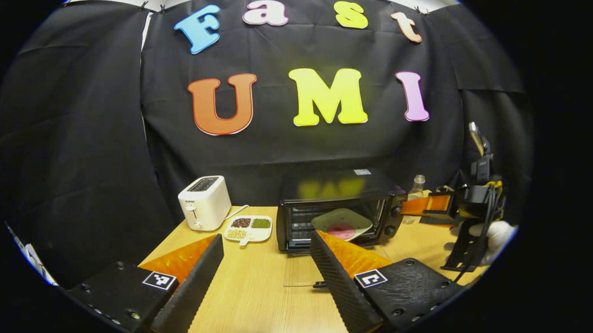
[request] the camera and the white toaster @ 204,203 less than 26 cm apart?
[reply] No
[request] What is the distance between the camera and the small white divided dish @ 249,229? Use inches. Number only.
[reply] 21.5
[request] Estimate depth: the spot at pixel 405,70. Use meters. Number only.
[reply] 0.696
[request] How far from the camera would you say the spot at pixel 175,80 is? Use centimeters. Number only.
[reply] 58.9
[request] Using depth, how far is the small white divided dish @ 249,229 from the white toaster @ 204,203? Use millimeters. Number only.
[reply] 171
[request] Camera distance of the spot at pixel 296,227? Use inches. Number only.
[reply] 20.2
